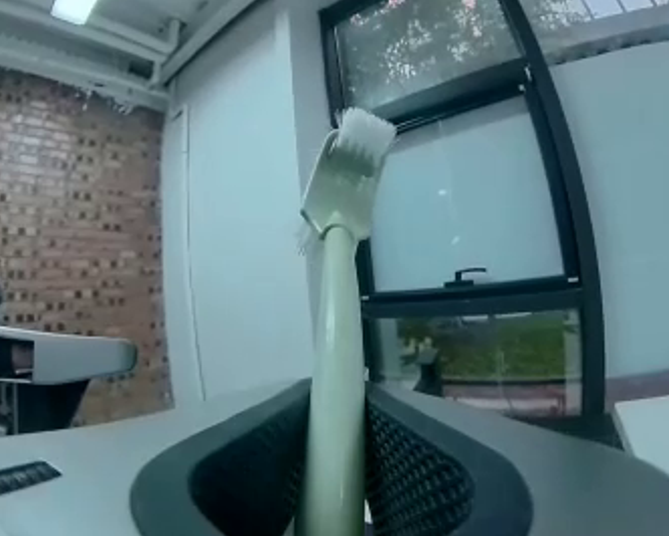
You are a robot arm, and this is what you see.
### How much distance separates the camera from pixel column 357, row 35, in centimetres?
The camera is 162.0 cm from pixel column 357, row 35.

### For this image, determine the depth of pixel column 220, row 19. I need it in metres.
It's roughly 1.684 m from the lens.

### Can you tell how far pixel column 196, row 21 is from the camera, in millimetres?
Close to 1798 mm.

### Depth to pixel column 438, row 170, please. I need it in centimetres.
142.4 cm or so.

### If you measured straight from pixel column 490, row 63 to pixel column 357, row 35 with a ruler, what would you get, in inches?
They're about 35.0 in apart.

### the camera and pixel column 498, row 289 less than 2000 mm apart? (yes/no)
Yes.

